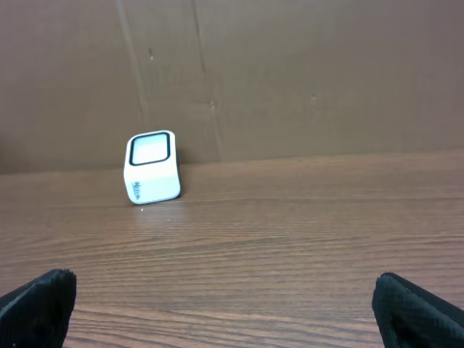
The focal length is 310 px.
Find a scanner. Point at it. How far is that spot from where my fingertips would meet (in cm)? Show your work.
Where the fingertips would meet: at (224, 288), depth ~ 9.5 cm
Scanner: at (153, 168), depth ~ 53.9 cm
Ahead = object depth - fingertip depth = 53.9 - 9.5 = 44.4 cm
Right of the fingertips ~ -12.4 cm
Down from the fingertips ~ -4.2 cm
Total distance = sqrt(ahead**2 + right**2 + down**2) = sqrt(44.4**2 + (-12.4)**2 + (-4.2)**2) = 46.3 cm
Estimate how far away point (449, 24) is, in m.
0.500
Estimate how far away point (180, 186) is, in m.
0.551
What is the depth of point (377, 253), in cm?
36.3
